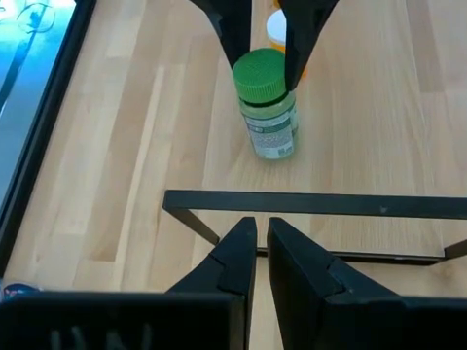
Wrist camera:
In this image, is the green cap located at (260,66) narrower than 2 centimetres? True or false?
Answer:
False.
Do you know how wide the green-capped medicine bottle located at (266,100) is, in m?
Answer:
Roughly 0.044 metres.
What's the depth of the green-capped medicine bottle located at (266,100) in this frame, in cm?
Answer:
Roughly 24.2 centimetres.
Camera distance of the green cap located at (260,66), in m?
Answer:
Roughly 0.238 metres.
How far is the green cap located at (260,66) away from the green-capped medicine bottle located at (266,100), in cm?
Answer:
Roughly 2.6 centimetres.
